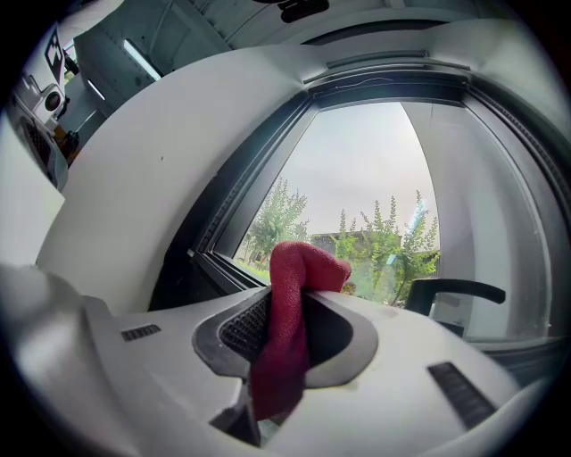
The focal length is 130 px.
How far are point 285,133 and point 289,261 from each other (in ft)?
1.345

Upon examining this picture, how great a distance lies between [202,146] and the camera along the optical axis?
23.2cm

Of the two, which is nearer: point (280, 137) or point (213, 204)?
point (213, 204)

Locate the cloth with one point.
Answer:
(288, 339)

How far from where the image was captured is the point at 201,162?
23.7 centimetres

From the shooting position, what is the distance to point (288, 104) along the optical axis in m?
0.400

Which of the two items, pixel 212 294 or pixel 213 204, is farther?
pixel 213 204

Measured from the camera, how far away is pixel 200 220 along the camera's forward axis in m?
0.247

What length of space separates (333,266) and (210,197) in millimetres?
273

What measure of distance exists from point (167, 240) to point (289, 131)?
0.439m

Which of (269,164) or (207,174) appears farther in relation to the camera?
(269,164)

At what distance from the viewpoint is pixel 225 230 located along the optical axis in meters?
0.263

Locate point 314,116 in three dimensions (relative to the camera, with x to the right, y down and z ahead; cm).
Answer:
(11.5, -47.1, 48.6)

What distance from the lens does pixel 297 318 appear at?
0.265 ft

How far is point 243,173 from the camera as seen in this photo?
277mm

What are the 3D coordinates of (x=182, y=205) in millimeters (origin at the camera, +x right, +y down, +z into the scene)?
(-206, -38, 222)

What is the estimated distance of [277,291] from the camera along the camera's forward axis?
90 millimetres

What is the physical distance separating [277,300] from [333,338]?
44 millimetres
